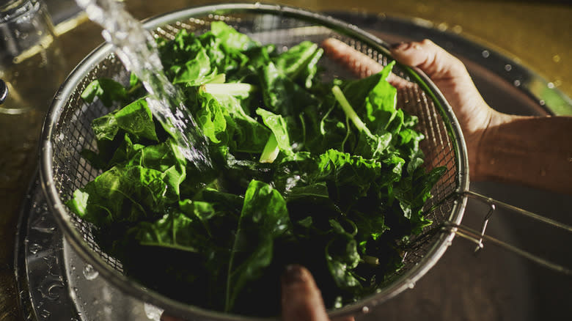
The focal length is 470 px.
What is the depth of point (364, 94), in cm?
31.1
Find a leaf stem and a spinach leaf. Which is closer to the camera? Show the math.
Leaf stem: at (227, 89), depth ≈ 28.8 cm
Spinach leaf: at (255, 236), depth ≈ 24.2 cm
Comparison: 24.2 < 28.8
Closer to the camera: spinach leaf
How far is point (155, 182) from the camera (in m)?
0.25
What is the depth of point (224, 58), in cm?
32.2
